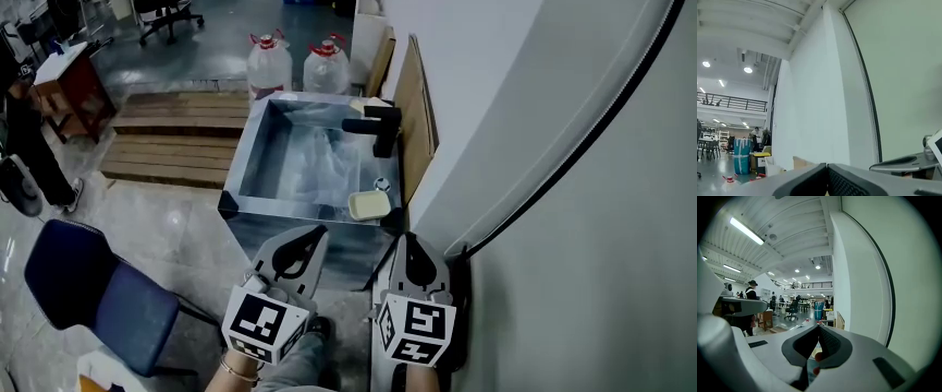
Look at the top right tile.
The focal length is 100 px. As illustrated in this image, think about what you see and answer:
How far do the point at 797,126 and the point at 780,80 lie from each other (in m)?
1.96

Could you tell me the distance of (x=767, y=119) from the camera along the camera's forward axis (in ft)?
19.89

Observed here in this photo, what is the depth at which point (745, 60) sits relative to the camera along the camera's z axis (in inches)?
182.96

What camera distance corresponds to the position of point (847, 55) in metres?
0.60

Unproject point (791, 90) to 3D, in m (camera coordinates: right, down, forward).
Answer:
(-0.375, -0.115, 1.321)

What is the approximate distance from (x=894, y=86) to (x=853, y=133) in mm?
344

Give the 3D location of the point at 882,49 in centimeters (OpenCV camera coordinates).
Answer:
(40.0, -33.9, 55.7)

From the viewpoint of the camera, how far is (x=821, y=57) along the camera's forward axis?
2.524 ft

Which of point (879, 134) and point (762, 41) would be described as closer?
point (879, 134)

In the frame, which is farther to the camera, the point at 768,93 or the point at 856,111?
the point at 768,93

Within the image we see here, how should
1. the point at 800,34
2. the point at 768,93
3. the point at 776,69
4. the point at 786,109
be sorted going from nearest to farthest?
the point at 786,109, the point at 800,34, the point at 776,69, the point at 768,93

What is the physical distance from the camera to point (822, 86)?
0.64 metres

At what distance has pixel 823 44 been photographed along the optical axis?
808 mm

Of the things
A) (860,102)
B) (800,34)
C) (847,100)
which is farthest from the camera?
(800,34)

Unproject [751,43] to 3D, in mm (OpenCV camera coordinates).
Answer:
(-1215, -1029, 1529)

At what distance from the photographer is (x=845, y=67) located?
52.4cm

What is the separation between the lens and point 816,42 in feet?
3.20

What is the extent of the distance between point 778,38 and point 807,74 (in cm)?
146.7

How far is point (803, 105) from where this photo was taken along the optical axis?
84.1cm

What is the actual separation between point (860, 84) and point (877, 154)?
422 mm

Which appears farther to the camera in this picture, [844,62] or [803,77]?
[803,77]

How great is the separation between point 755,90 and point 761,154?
611.2 cm

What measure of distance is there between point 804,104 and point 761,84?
24.795ft
